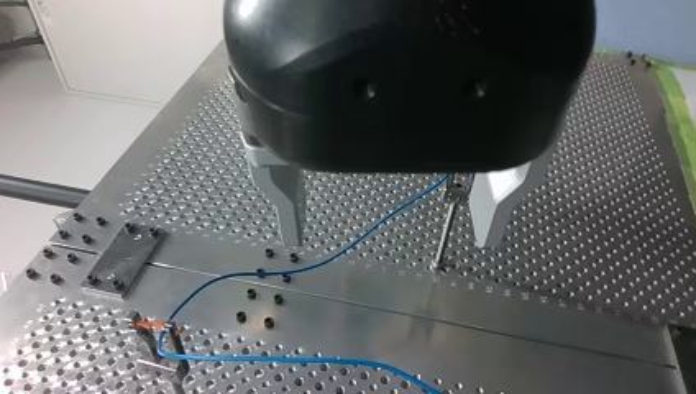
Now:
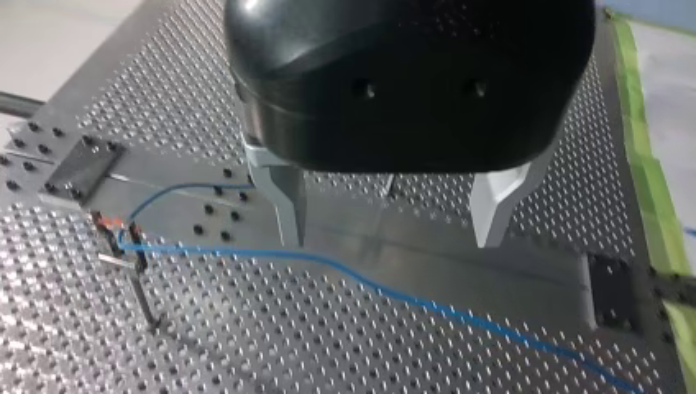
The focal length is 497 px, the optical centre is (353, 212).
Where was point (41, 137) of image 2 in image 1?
[85, 227]
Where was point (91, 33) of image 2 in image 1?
[135, 115]
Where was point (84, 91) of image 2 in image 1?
[127, 177]
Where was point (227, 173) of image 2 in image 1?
[269, 253]
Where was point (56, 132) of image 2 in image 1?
[100, 221]
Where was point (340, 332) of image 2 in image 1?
out of view
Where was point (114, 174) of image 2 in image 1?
[156, 262]
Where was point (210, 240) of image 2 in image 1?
[254, 328]
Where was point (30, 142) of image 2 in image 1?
[74, 232]
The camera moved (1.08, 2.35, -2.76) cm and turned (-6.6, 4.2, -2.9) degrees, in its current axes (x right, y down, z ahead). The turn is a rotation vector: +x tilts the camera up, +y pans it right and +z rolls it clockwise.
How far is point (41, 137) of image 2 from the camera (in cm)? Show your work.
Match in image 1: (85, 227)
Lens distortion: small
Corrected for the turn = (85, 227) rotated by (6.6, -4.2, 2.9) degrees = (36, 154)
Disparity in y = 154 - 137 = 17 px
Pixels from centre = 154 - 212 = -58 px
Depth = (focal length × move down - pixels from centre × move ahead) / disparity = (497 × 2.35 - (-58) × (-2.76)) / 17 = (1167.95 - 160.08) / 17 = 1007.87 / 17 = 59.3 cm
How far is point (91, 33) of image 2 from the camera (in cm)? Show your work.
Match in image 1: (135, 115)
Lens distortion: small
Corrected for the turn = (135, 115) rotated by (6.6, -4.2, 2.9) degrees = (89, 36)
Disparity in y = 36 - 33 = 3 px, too small to triangulate
Estimated depth ≈ 181.1 cm
